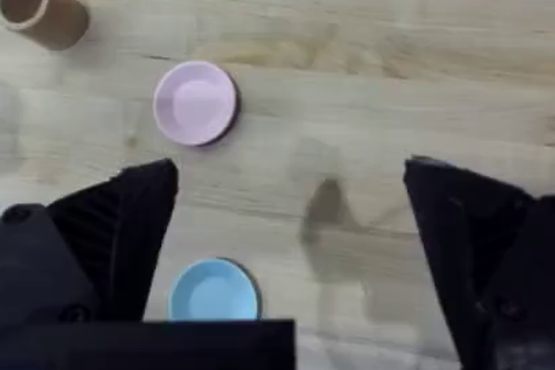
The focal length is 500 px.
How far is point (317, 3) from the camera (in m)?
0.463
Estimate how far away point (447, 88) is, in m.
0.431
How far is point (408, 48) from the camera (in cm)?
44.2
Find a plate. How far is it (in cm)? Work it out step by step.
Location: (196, 103)
Endpoints: (153, 104), (238, 104)
Size in pixels = 238 - 153 = 85 px
Real size: about 8.2 cm
Depth = focal length * real size / size in pixels = 500 * 8.2 / 85 = 48.2 cm
